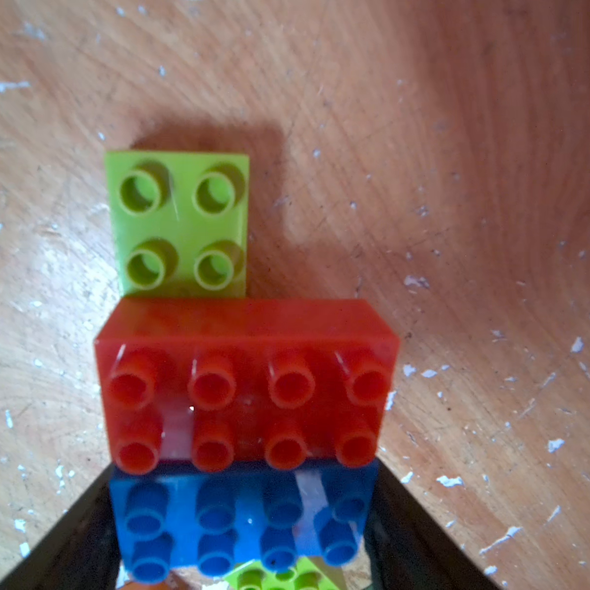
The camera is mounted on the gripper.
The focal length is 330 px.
What would it take, sideways and vertically, for the arm to point at the lime brick near (x=179, y=195)? I need it in centimetres. Positive means right and up.
-1.6, 7.2
sideways move needed to align with the blue lego brick near (x=192, y=505)? I need it in centimetres. Positive means right.
-1.3
How far to go forward till I'm level with the lime brick near (x=179, y=195)? I need it in centimetres.
1.3
